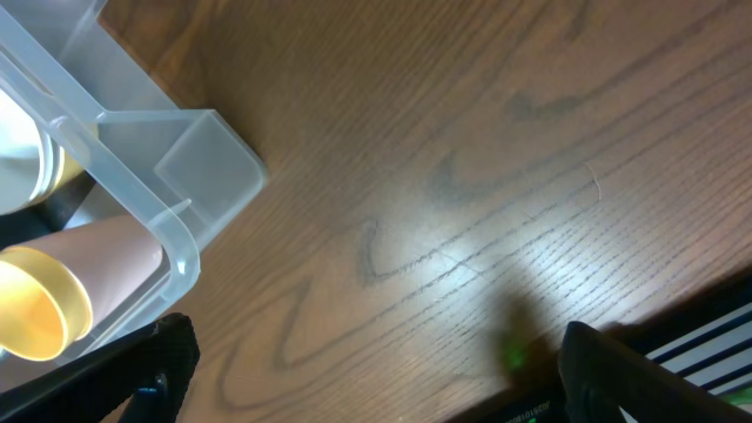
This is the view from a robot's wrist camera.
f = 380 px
Input: Assuming grippers parked at each side edge of the image and the closer one picks things up, will the left gripper pick up the yellow cup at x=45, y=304?
(1) no
(2) yes
Output: (2)
Input: Should an alarm that triggers when the yellow cup is right of the gripper in the camera view stay silent?
(1) yes
(2) no
Output: (1)
Input: If the container at x=166, y=156 were pushed to the left in the image, would it end up nearer the photo's centre?
(1) yes
(2) no
Output: (2)
